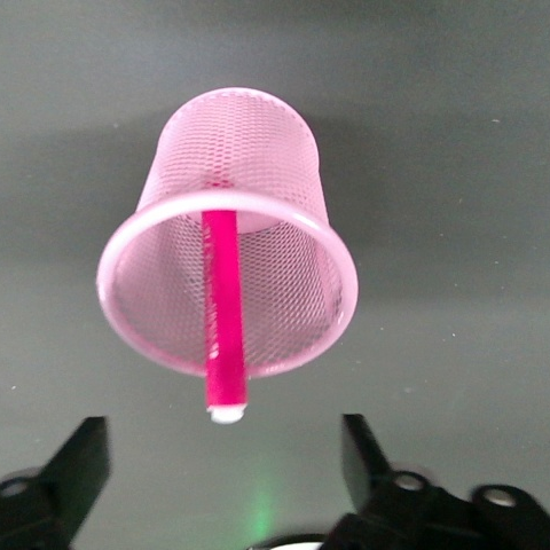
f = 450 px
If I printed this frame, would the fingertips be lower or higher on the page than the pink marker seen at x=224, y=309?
lower
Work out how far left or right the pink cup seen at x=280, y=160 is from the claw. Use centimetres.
right by 1.9 centimetres
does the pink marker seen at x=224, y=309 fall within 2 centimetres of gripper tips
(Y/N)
N
